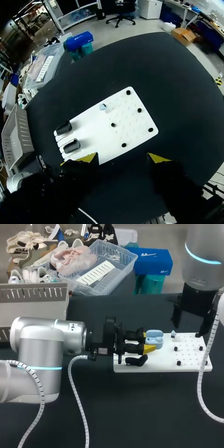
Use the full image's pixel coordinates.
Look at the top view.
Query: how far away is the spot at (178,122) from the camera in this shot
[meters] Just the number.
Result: 0.242
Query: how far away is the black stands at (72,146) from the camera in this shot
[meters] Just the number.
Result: 0.245
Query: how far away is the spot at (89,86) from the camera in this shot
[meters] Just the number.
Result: 0.320
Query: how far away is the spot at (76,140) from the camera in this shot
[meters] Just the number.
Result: 0.240
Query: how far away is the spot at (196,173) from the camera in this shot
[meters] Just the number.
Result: 0.186
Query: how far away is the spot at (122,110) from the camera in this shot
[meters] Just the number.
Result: 0.271
